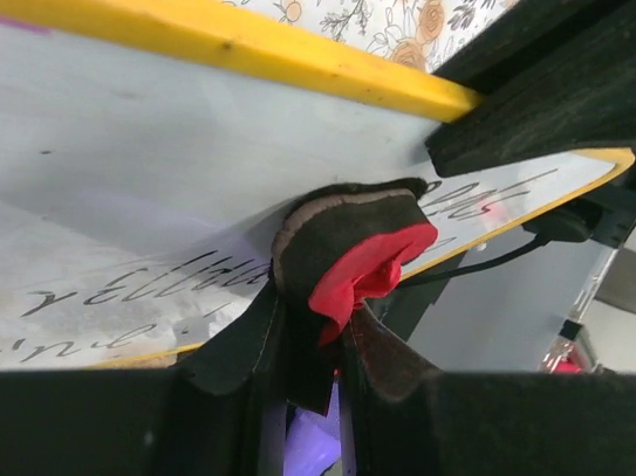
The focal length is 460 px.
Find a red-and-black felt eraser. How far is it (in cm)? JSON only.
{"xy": [343, 246], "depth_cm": 9.5}
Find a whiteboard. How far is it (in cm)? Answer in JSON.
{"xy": [128, 179], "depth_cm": 7.3}
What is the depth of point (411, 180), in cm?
10.8
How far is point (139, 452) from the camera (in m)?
0.032
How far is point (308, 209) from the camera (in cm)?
9.9
